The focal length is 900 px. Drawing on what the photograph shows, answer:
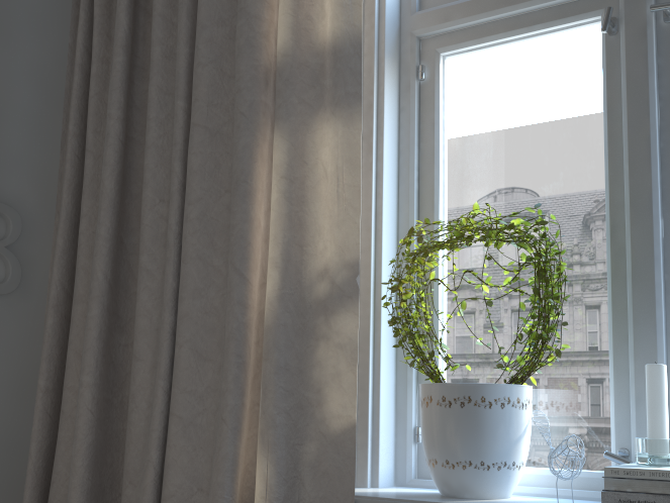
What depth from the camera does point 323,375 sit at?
169cm

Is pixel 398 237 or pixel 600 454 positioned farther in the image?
pixel 398 237

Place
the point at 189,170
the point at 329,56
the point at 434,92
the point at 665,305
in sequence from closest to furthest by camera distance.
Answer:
the point at 665,305 < the point at 329,56 < the point at 189,170 < the point at 434,92

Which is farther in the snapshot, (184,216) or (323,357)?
(184,216)

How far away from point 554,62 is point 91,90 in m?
1.07

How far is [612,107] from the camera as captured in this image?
1781 mm

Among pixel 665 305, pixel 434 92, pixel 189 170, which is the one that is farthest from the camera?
pixel 434 92

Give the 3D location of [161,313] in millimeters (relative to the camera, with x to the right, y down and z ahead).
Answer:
(-371, 133, 1905)

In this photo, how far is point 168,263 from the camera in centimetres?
189

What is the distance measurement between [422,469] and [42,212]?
1.26m

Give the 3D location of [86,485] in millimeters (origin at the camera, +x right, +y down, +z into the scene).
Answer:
(-519, 489, 1850)

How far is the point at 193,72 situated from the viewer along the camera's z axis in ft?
6.38

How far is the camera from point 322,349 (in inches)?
66.7

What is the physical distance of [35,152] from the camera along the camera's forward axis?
243 cm

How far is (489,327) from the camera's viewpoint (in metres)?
1.88

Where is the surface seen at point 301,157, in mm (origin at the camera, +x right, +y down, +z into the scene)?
(-66, -186, 1777)

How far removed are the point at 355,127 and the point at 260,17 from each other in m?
0.33

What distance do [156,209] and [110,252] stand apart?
5.4 inches

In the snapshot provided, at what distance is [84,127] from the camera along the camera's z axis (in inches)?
85.3

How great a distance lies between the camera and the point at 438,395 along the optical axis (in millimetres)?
1656

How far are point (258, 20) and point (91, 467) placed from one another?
99cm

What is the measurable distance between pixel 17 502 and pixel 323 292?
3.71ft

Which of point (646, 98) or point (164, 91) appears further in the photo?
point (164, 91)
